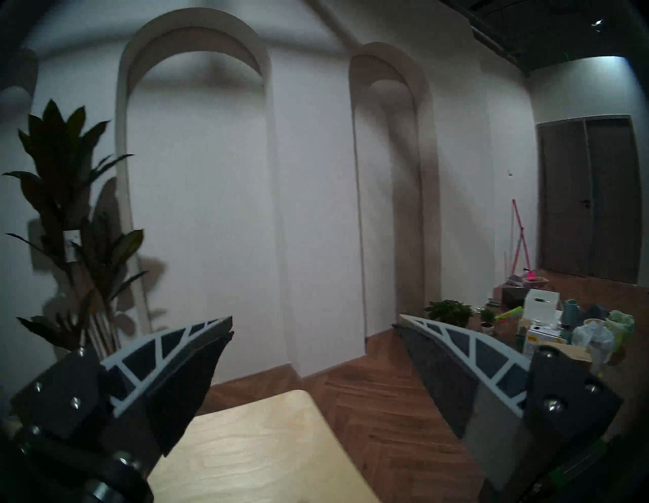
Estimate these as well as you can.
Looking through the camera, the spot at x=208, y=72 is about one hundred twenty-nine centimetres away.
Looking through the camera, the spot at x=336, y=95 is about one hundred forty-four centimetres away.
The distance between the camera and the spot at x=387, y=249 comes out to one hundred ninety-seven centimetres.
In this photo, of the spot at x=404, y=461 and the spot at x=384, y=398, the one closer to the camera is the spot at x=404, y=461.
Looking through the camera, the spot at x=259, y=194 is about one hundred fifty centimetres away.
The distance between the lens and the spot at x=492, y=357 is seven centimetres.
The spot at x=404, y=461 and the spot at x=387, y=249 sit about one hundred forty-two centimetres from each other.
